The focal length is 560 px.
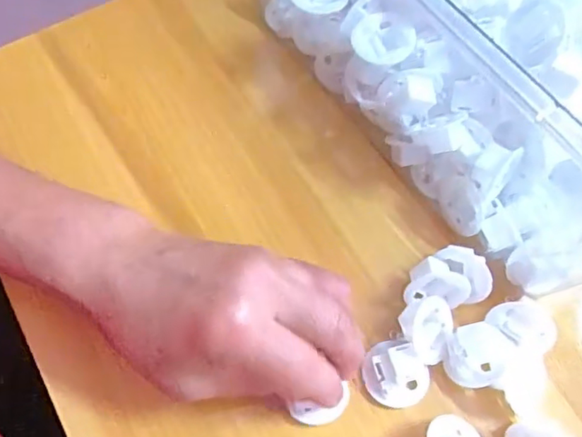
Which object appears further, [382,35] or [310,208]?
[310,208]

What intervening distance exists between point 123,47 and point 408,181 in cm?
20.1

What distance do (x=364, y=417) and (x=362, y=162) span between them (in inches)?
5.71

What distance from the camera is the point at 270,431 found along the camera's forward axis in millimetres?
273

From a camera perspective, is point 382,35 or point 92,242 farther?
point 382,35

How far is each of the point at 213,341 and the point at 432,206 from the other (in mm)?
164

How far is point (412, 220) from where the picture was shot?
1.059 feet

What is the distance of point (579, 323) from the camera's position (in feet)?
0.959

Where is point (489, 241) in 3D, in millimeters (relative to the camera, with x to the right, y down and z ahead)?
(105, 12, 297)

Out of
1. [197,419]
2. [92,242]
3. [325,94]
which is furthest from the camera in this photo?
[325,94]

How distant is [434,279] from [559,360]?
0.078 m

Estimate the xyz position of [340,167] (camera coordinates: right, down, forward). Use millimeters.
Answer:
(30, -31, 337)

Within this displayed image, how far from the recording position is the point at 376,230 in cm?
32.1

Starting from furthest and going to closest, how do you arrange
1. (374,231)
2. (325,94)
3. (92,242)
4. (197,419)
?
(325,94)
(374,231)
(197,419)
(92,242)

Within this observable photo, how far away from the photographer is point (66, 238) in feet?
0.793

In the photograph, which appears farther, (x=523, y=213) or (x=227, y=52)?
(x=227, y=52)

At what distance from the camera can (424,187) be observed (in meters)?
0.326

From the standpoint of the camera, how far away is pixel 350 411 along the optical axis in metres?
0.277

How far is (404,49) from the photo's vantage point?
0.953ft

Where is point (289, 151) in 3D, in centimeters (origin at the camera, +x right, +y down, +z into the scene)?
(-0.1, -4.0, 33.9)

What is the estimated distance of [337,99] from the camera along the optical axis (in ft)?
1.166

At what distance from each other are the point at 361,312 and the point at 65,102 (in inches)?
8.81

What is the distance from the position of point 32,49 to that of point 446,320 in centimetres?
30.6
